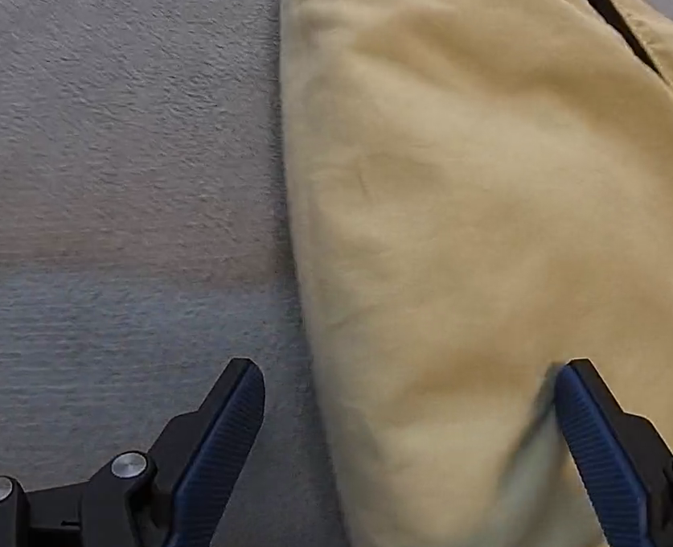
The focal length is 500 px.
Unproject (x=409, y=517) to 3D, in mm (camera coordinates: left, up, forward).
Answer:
(-15, -57, 105)

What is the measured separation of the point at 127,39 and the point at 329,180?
9.7cm

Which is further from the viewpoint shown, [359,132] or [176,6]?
[176,6]

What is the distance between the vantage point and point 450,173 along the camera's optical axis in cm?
12.5

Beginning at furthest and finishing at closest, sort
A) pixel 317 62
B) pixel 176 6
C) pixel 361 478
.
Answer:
pixel 176 6, pixel 317 62, pixel 361 478

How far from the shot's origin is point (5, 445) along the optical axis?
0.109 metres

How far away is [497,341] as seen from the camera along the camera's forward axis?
4.61 inches

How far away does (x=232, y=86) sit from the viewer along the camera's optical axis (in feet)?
0.531

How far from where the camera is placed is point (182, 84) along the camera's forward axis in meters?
0.156

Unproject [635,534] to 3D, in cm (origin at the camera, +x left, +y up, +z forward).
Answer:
(-4.9, -4.6, 6.4)

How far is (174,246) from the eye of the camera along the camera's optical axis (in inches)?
5.61

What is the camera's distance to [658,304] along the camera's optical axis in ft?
0.474

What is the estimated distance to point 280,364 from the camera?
14.3 cm

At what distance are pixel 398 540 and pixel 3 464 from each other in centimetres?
10.7

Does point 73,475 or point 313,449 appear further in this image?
point 313,449

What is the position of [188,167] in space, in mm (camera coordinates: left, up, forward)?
(47, 33, 150)

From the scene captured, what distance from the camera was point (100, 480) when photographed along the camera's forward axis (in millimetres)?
76

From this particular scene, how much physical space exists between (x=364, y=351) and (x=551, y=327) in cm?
5.2

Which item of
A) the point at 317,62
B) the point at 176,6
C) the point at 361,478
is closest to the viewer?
the point at 361,478

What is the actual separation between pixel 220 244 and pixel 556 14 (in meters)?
0.141

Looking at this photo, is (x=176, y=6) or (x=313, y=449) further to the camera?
(x=176, y=6)

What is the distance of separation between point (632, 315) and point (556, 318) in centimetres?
3.7

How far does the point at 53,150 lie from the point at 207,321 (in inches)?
2.89
